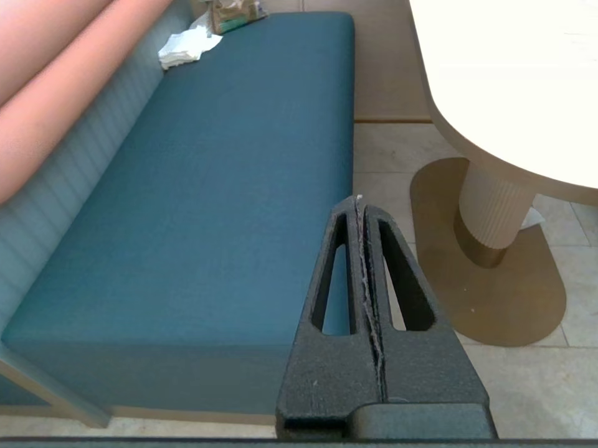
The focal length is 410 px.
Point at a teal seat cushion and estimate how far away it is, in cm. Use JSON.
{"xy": [200, 205], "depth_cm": 70.3}
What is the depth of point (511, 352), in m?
1.017
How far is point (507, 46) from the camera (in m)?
0.501
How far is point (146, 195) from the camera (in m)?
0.728
